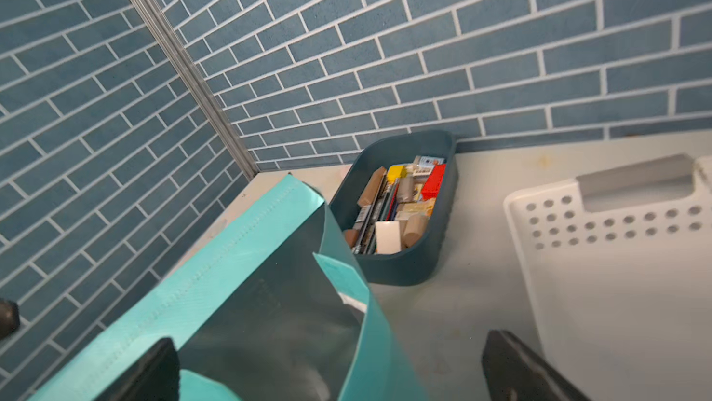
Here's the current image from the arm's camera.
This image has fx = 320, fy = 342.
What's the forward offset of the dark blue bin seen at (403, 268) from the fingertips along the tool axis?
A. 0.218 metres
B. 0.112 metres
C. 0.423 metres
D. 0.058 metres
Answer:
A
Given the gripper's current pointing direction, how far ahead of the fingertips is the white basket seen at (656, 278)?
A. 0.262 metres
B. 0.155 metres
Answer:
B
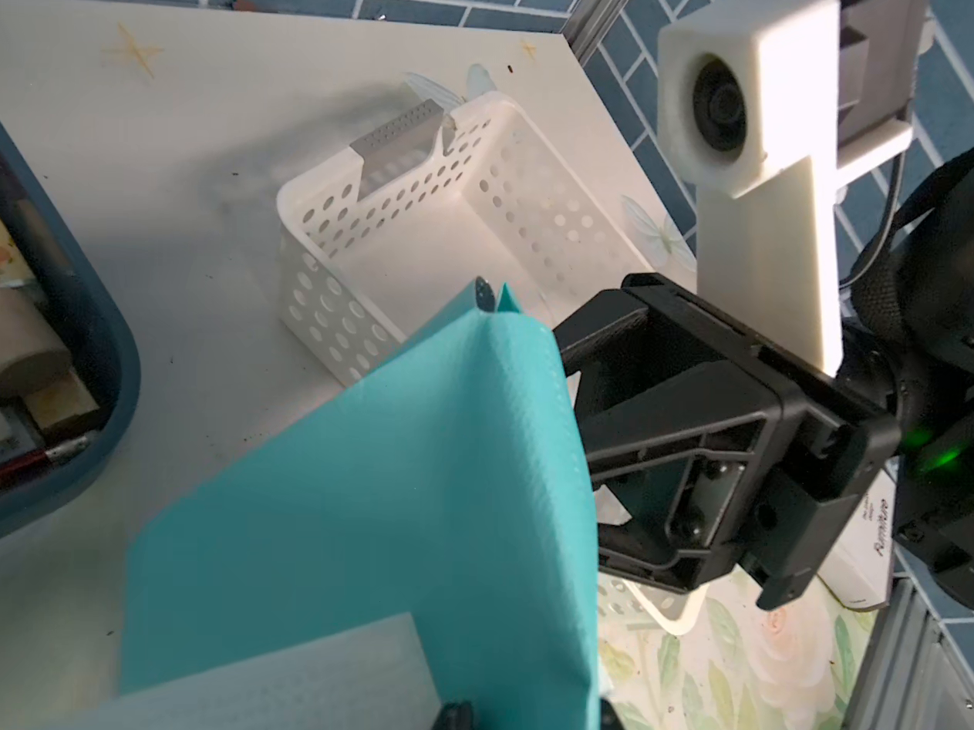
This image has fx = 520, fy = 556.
What's the forward offset of the white perforated basket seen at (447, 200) from the fingertips along the tool axis?
A. 0.790 metres
B. 0.376 metres
Answer:
B
